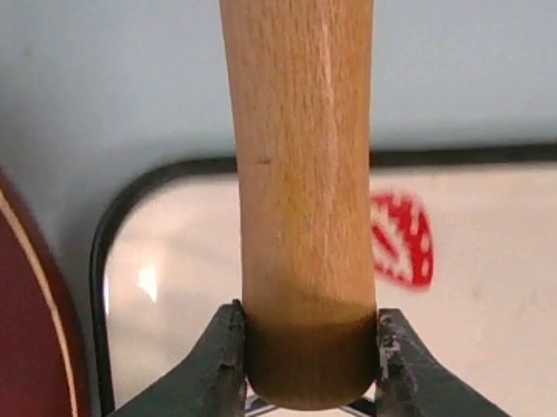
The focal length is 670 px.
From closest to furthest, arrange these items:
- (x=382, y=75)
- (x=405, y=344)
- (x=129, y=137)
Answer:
(x=405, y=344), (x=382, y=75), (x=129, y=137)

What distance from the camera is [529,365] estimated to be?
0.233 metres

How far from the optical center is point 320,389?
5.14 inches

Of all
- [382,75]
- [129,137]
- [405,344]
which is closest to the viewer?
[405,344]

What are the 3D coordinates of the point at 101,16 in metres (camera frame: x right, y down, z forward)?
(-0.064, -0.070, 0.253)

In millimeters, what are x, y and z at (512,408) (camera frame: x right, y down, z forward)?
(86, 73, 235)

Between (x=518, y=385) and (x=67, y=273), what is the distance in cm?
17.6

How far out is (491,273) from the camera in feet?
0.763

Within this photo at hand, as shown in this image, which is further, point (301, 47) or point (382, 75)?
point (382, 75)

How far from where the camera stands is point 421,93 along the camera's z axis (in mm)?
231

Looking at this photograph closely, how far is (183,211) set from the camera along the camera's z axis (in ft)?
0.824

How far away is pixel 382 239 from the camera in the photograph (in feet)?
0.783

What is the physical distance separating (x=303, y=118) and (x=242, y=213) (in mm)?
24

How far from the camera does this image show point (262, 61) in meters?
0.121

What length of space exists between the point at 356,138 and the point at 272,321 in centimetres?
3.9

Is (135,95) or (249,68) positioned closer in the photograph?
(249,68)

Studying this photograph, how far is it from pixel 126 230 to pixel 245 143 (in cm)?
13.2

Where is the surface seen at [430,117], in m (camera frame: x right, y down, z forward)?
(0.053, -0.032, 0.231)

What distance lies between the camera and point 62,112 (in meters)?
0.259

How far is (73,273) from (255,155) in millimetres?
160

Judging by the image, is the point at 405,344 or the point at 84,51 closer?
the point at 405,344

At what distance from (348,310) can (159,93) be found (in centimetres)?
14.7

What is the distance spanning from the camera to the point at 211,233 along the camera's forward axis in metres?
0.250
